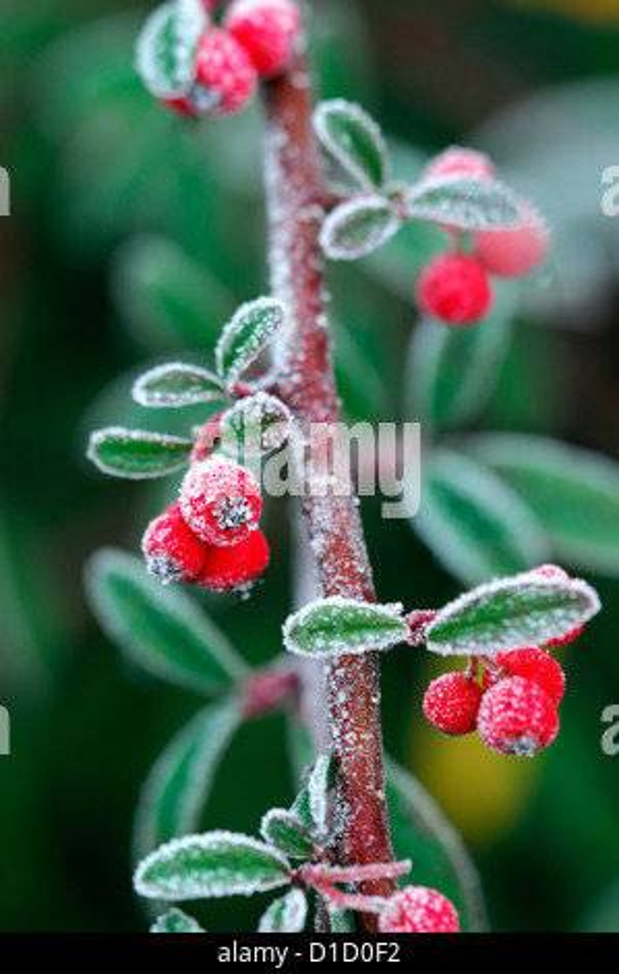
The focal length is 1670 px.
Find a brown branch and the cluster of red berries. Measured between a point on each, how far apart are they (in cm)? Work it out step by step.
Brown branch: at (321, 508), depth ≈ 14.3 cm
Cluster of red berries: at (504, 697), depth ≈ 13.1 cm
Offset across the image ≈ 2.0 cm
Depth offset = 14.3 − 13.1 = 1.2 cm
Distance = √(offset across the image² + depth offset²) = √(2.0² + 1.2²) = 2.3 cm
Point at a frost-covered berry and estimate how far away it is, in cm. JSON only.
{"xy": [220, 500], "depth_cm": 13.3}
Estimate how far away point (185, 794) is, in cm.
18.3
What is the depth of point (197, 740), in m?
0.184
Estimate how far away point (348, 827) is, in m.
0.134
